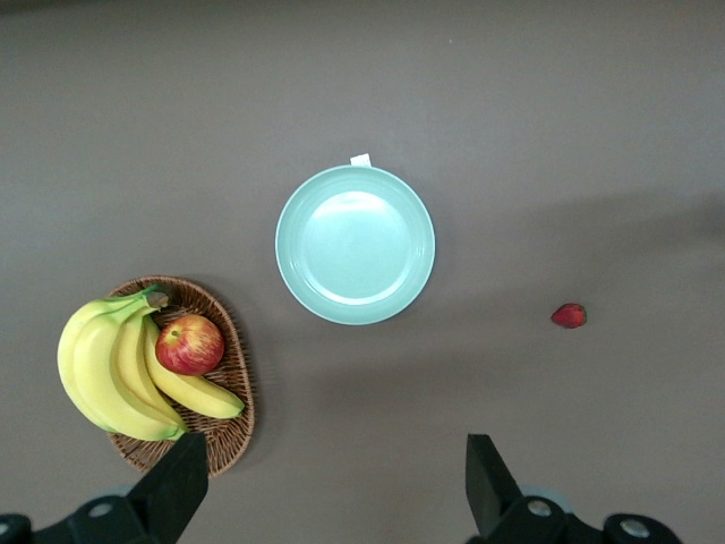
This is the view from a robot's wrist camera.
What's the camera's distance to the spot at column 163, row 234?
577 mm

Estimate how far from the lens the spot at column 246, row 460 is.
607 mm

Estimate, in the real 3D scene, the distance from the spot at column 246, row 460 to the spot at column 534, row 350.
419 mm

